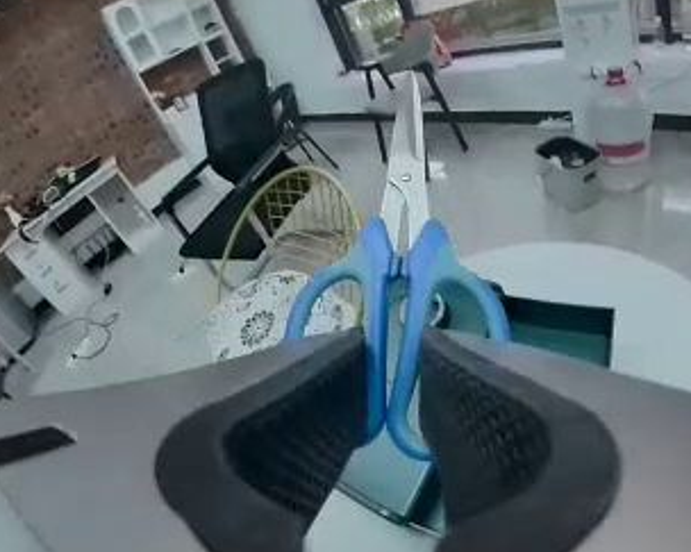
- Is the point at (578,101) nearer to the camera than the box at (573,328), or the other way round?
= box at (573,328)
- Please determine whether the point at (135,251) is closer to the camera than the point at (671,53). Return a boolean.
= false
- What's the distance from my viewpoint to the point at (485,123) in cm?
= 216
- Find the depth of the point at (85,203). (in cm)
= 316
